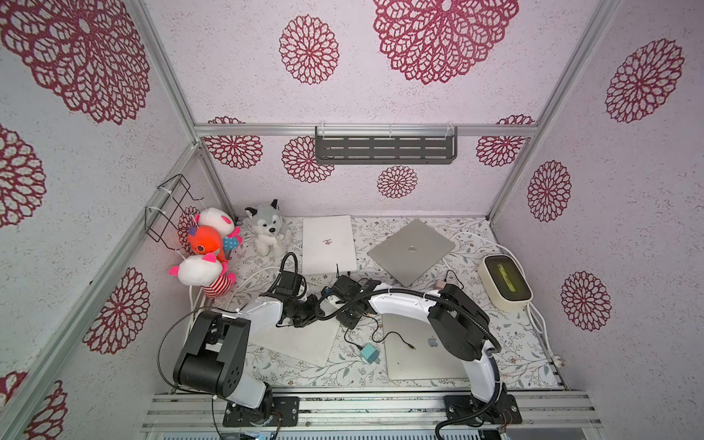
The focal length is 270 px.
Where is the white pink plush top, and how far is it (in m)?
(216, 217), 0.952 m
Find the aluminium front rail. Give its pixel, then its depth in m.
(321, 411), 0.769 m
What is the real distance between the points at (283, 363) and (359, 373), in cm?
23.3
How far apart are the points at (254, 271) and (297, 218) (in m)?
0.313
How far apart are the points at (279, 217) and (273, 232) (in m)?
0.060
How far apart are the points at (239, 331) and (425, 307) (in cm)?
34.9
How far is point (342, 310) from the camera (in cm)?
69.6
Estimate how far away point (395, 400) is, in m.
0.788
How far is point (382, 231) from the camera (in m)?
1.189
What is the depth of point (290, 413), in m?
0.747
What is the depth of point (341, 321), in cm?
82.5
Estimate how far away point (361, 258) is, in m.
1.095
